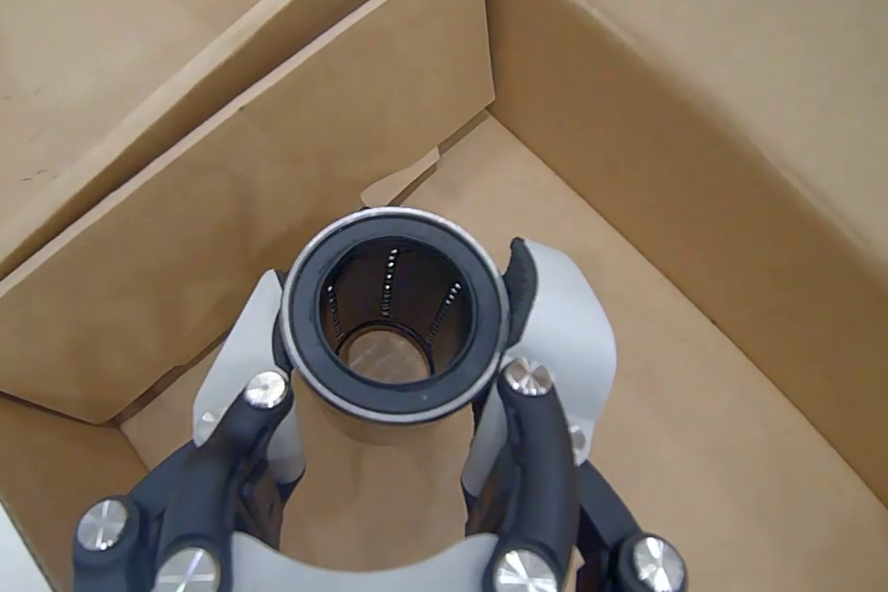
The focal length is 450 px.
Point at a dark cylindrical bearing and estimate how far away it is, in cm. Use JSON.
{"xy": [403, 273], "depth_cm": 11.8}
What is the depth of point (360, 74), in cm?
13.9
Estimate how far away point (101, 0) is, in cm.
21.6
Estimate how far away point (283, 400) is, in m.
0.085
